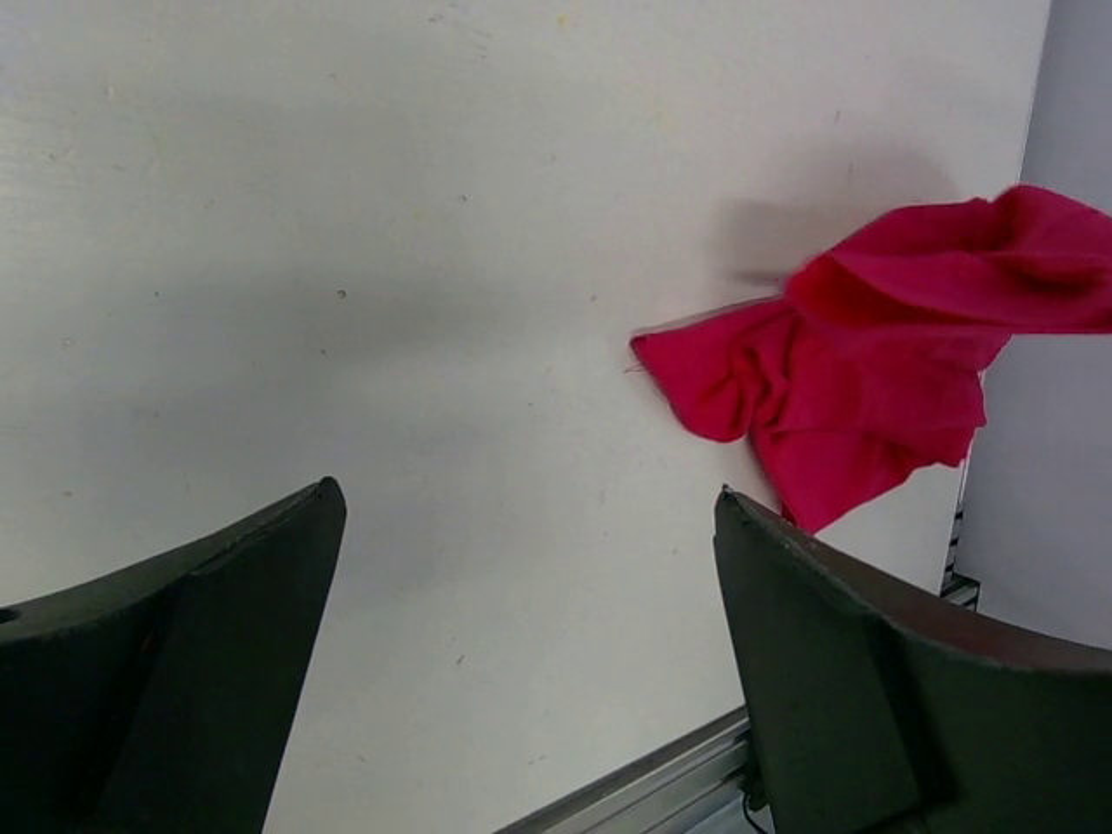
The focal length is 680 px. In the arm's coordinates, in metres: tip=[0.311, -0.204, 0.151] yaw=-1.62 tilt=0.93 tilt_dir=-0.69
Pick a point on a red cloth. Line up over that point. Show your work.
Red cloth: pixel (847, 377)
Where the gripper would land: (309, 411)
Gap right in the image ≈ 0.313 m
Gap up in the image ≈ -0.004 m
Image right, in the arm's axes = (cos(yaw), sin(yaw)) = (cos(-1.62), sin(-1.62)) = (-0.049, -0.999)
Image up, in the arm's axes = (-sin(yaw), cos(yaw)) = (0.999, -0.049)
Move = gap right * image right + gap up * image up = 0.313 * (-0.049, -0.999) + (-0.004) * (0.999, -0.049) = (-0.019, -0.312) m
New position = tip + move = (0.311, -0.204) + (-0.019, -0.312) = (0.292, -0.516) m
Length of the move = sqrt((-0.019)^2 + (-0.312)^2) = 0.313 m
Lined up before moving (within 0.02 m)? 0.313 >= 0.02, so no
